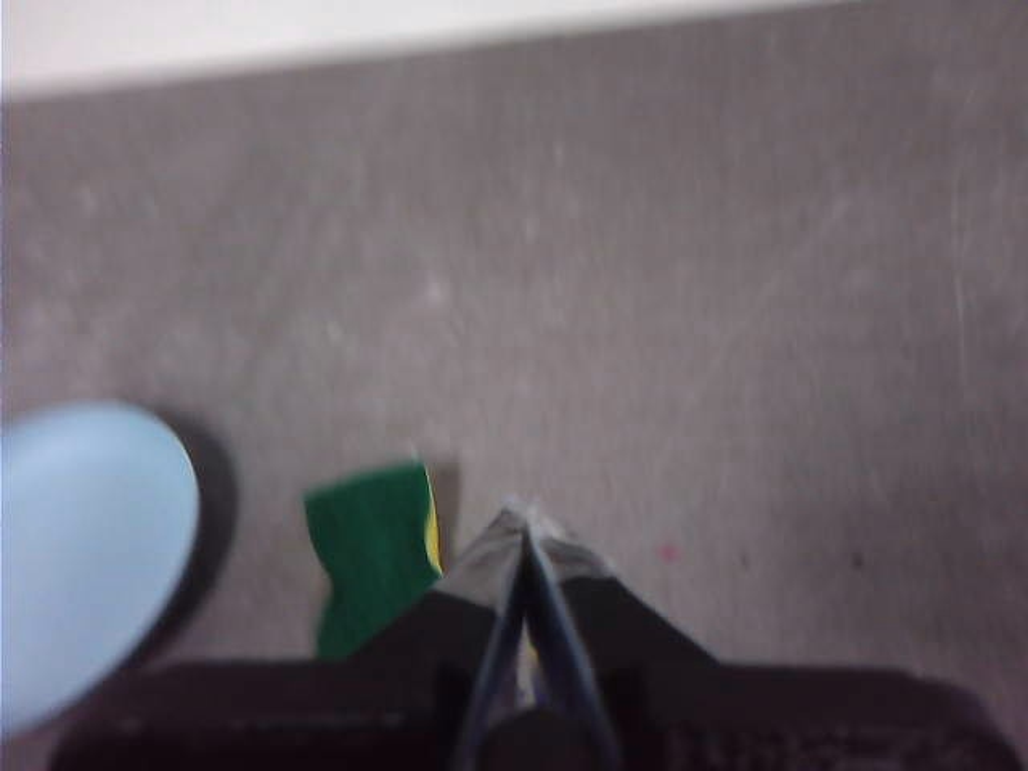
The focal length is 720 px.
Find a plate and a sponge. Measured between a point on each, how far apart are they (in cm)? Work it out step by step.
Plate: pixel (89, 554), depth ≈ 42.5 cm
Sponge: pixel (375, 554), depth ≈ 36.5 cm
Offset across the image ≈ 18.0 cm
Depth offset = 42.5 − 36.5 = 6.0 cm
Total distance = √(offset across the image² + depth offset²) = √(18.0² + 6.0²) = 19.0 cm
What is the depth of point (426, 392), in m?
0.459
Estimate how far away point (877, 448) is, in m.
0.390
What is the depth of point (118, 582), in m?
0.412
